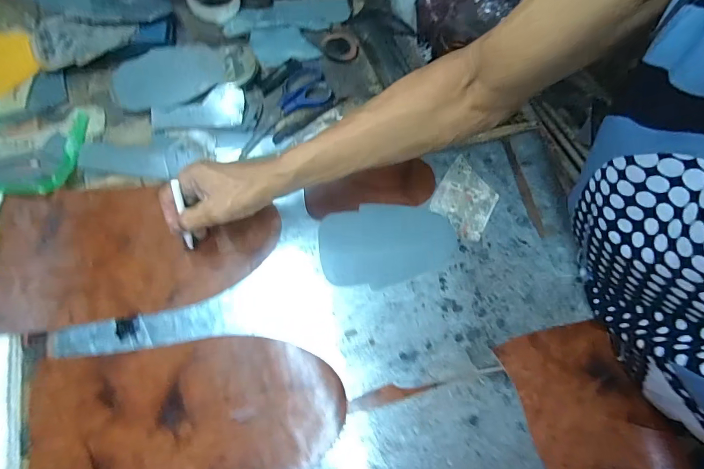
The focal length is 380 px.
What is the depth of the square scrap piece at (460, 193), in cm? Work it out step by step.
Edge pixels: (441, 179), (487, 226)
Actual size ≈ 8.3 cm
Size in pixels = √((487 - 441)² + (226 - 179)²) = 66 px
Depth = focal length × actual size / size in pixels = 380 × 8.3 / 66 = 47.8 cm
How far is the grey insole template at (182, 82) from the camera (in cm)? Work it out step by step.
Edge pixels: (114, 98), (250, 50)
Actual size ≈ 21.0 cm
Size in pixels = √((250 - 114)² + (98 - 50)²) = 144 px
Depth = focal length × actual size / size in pixels = 380 × 21.0 / 144 = 55.4 cm
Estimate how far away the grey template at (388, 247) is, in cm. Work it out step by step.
Edge pixels: (317, 245), (458, 245)
Actual size ≈ 17.3 cm
Size in pixels = 458 - 317 = 141 px
Depth = focal length × actual size / size in pixels = 380 × 17.3 / 141 = 46.6 cm
